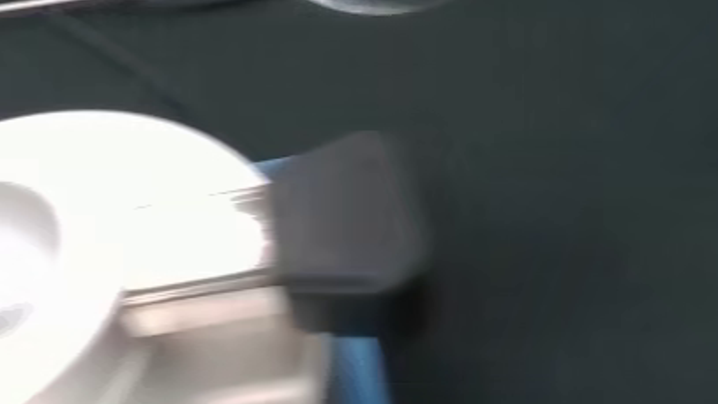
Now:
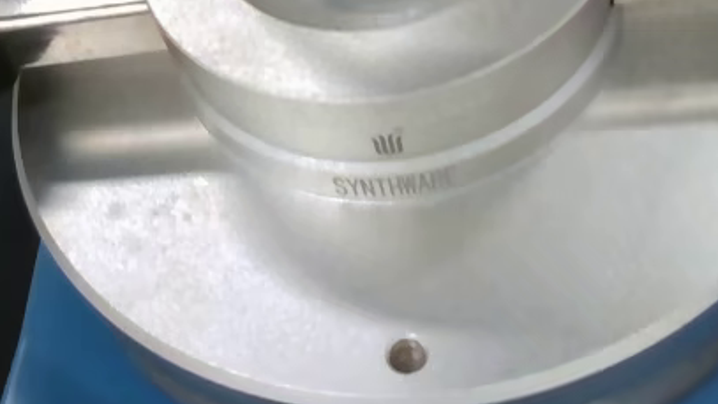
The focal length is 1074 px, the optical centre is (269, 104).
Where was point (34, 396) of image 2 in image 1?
out of view
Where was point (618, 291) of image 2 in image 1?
out of view
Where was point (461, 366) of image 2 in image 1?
out of view
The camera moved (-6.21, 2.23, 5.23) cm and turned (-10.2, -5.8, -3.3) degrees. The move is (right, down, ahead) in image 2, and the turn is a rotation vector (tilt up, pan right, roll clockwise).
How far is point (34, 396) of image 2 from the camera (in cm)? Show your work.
In image 1: out of view, so can't triangulate
Depth by eye ≈ 20.9 cm
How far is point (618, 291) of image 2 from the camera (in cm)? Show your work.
In image 1: out of view, so can't triangulate
Depth by eye ≈ 15.7 cm
